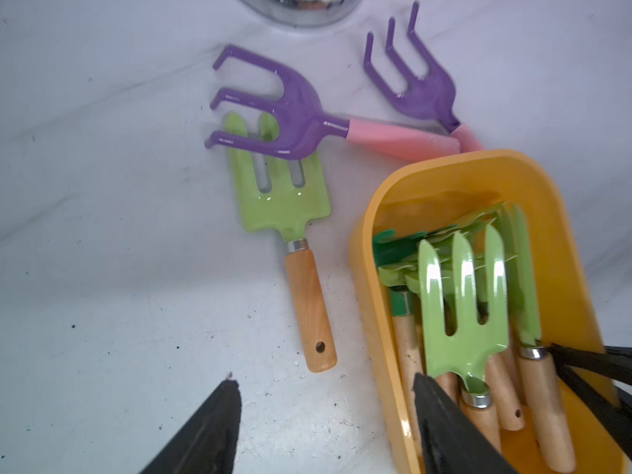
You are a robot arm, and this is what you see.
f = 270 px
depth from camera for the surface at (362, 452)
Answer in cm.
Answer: roughly 20 cm
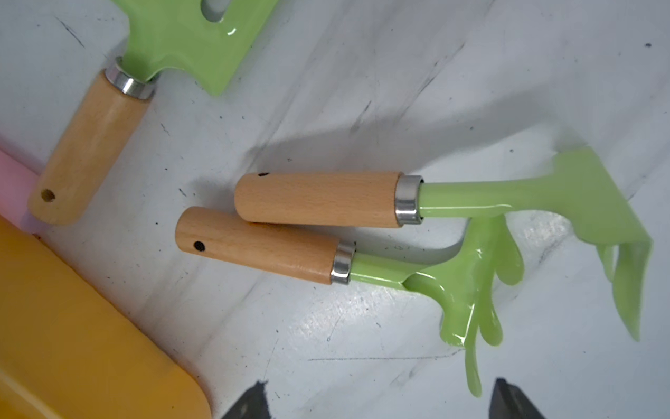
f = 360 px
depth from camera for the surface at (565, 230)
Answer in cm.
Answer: roughly 15 cm
